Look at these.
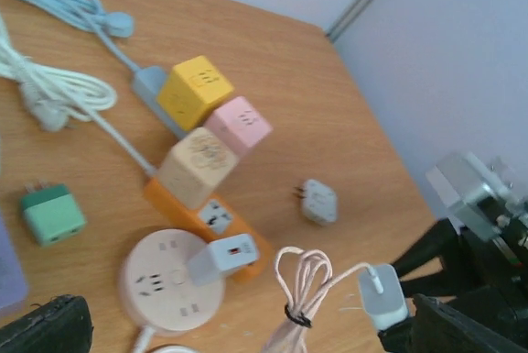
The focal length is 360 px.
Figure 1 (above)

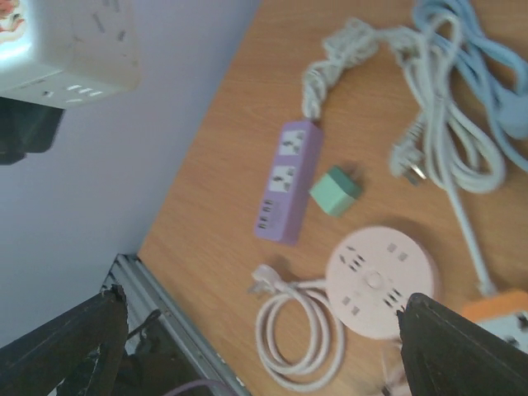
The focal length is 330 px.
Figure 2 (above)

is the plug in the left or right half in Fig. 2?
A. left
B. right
B
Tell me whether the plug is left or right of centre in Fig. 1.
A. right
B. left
A
